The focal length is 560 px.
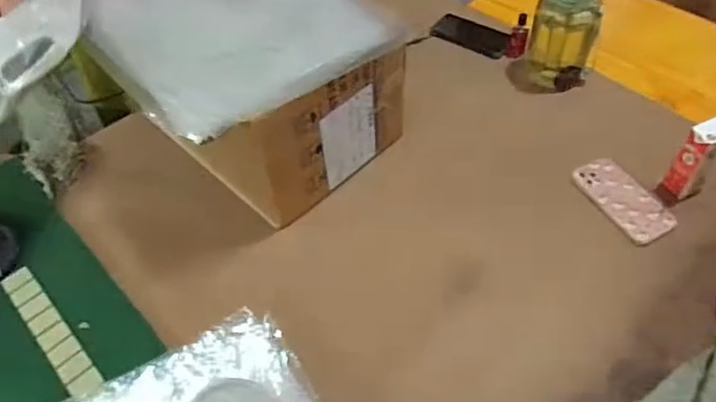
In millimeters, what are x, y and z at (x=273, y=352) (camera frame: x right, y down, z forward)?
(-105, 189, 711)

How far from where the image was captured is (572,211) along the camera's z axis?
999mm

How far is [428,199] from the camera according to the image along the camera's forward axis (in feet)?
3.706

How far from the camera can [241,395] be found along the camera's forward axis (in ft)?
2.207

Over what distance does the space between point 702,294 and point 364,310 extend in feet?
1.512

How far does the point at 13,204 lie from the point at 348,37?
57.1 centimetres

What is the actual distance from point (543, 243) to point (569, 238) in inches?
1.80

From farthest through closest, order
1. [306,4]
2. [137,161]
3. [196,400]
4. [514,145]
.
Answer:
[514,145]
[137,161]
[306,4]
[196,400]

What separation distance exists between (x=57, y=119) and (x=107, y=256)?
42.2cm

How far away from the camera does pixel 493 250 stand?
3.406 feet

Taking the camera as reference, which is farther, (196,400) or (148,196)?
(148,196)

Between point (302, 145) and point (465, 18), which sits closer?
point (302, 145)

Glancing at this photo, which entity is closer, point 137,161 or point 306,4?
point 306,4

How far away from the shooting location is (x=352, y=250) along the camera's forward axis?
2.589 ft

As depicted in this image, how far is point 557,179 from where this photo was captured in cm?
101.4

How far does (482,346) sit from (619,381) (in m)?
0.176

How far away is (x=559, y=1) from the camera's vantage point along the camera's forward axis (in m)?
0.888

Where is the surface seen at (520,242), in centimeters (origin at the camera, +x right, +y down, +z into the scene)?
(30.8, 7.8, 104.3)

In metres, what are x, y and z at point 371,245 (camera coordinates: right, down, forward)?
(0.020, 0.061, 0.785)

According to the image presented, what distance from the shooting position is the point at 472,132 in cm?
108.7

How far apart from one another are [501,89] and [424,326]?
52.4 centimetres

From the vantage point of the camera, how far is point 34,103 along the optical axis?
1131 mm

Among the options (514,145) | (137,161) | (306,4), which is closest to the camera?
(306,4)
